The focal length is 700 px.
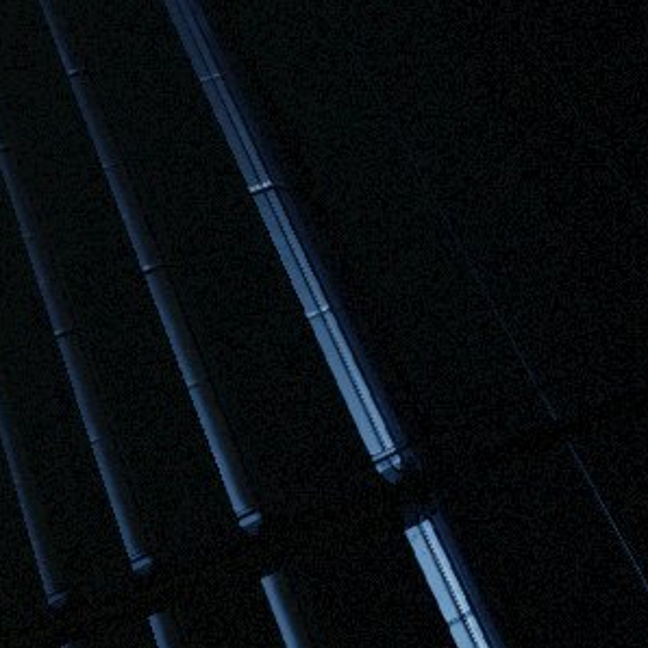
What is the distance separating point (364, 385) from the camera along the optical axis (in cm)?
361

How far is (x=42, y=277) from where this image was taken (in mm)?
4732

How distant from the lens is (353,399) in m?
3.58

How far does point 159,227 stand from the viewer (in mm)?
4162

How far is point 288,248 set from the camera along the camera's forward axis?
3686 mm

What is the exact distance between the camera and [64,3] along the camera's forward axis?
4519 millimetres

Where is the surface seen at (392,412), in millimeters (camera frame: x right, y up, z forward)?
(320, -406, 3703)

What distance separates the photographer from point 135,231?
4.23 metres

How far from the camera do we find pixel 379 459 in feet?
11.6

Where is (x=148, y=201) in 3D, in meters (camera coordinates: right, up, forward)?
(-1.12, 0.79, 4.21)

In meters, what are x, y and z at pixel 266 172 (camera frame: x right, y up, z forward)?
(-0.34, 0.86, 3.76)

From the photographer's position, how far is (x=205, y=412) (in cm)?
409
